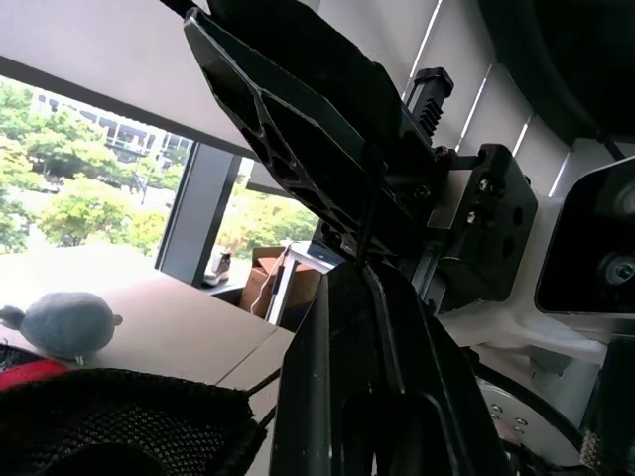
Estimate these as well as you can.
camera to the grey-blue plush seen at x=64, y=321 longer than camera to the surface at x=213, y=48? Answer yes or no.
Yes

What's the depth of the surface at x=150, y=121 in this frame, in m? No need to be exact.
0.68 metres

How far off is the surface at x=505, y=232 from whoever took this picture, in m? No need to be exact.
0.11 metres

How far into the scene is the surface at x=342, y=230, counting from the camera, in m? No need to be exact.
0.12 metres

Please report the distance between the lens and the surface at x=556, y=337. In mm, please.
117 millimetres

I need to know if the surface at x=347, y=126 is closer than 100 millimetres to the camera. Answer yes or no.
Yes

